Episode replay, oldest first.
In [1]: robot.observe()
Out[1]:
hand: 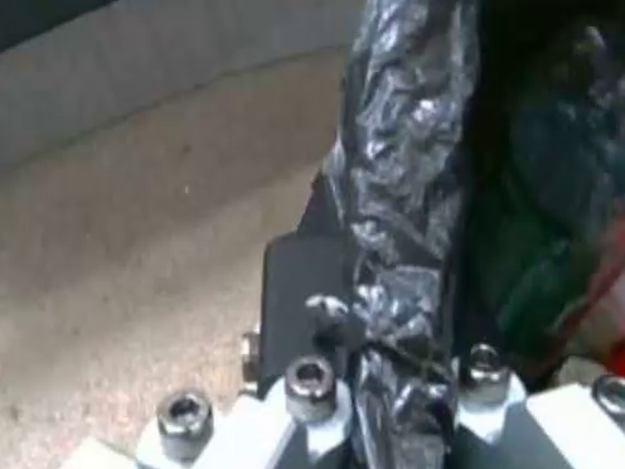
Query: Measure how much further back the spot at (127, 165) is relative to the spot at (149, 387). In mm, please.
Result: about 134mm
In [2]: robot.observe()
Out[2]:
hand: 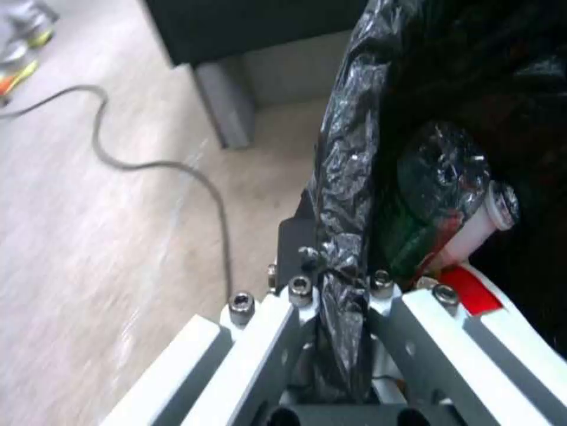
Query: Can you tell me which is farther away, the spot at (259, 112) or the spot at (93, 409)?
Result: the spot at (259, 112)
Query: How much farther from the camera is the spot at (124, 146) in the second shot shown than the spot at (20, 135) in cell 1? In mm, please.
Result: 147mm
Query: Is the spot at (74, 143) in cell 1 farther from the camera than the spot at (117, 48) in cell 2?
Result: no
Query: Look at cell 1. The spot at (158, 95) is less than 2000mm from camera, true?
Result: yes
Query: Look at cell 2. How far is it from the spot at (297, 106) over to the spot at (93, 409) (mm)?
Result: about 596mm
